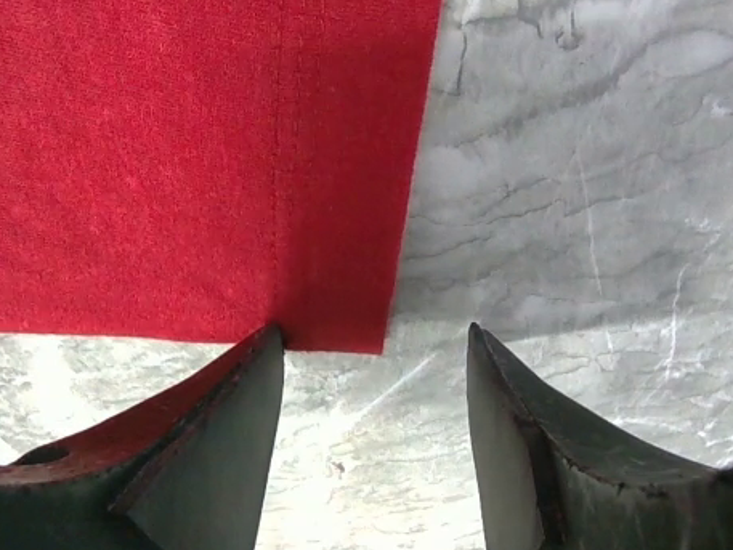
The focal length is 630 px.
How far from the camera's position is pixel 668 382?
164 millimetres

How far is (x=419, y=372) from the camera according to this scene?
0.162 m

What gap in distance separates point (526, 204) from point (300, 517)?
0.136 m

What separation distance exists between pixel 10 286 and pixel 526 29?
12.1 cm

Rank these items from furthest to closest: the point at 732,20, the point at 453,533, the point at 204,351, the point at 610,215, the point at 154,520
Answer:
the point at 453,533 → the point at 204,351 → the point at 610,215 → the point at 732,20 → the point at 154,520

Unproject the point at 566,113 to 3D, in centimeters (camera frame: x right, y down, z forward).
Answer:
(3.7, -3.0, 11.4)

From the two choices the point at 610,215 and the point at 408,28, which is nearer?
the point at 408,28

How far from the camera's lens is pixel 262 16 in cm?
10.4

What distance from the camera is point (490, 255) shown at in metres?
0.136

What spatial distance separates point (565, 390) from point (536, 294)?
0.038 m

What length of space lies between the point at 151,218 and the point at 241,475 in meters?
0.054

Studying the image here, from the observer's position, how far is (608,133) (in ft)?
0.383

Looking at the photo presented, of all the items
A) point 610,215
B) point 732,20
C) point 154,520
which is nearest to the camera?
point 154,520

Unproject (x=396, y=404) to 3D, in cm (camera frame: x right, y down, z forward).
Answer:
(0.8, 3.5, 17.0)

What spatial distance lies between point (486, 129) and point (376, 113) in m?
0.021

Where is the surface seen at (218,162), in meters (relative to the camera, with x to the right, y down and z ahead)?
(-0.028, -0.021, 0.122)

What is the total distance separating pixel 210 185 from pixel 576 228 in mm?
76

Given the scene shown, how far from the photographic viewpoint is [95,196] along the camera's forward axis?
0.127m

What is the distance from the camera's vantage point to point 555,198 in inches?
4.98

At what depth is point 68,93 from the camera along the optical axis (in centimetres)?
11.3

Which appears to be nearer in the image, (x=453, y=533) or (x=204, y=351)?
(x=204, y=351)

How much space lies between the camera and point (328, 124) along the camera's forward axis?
116 mm

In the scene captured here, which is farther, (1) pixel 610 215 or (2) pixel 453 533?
(2) pixel 453 533
